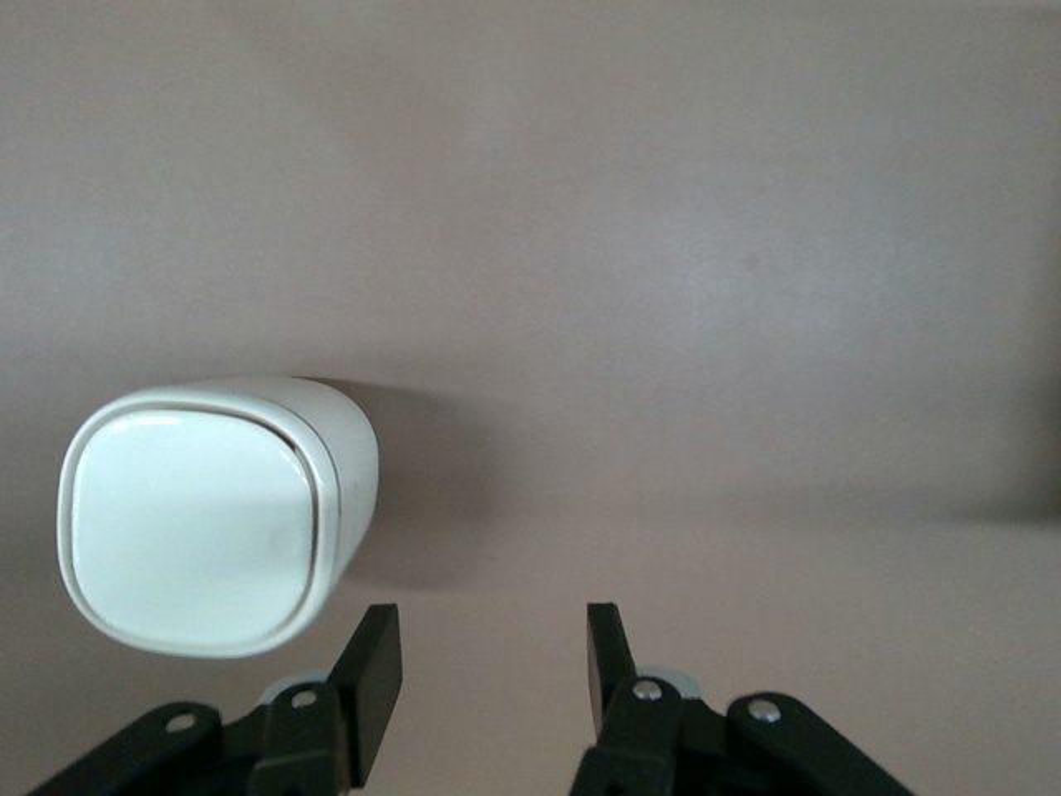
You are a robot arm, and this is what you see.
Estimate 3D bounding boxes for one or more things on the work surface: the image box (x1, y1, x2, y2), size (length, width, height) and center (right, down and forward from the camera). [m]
white plastic container: [58, 376, 378, 657]; [0.128, 0.127, 0.138]; [-0.156, 0.051, 0.366] m

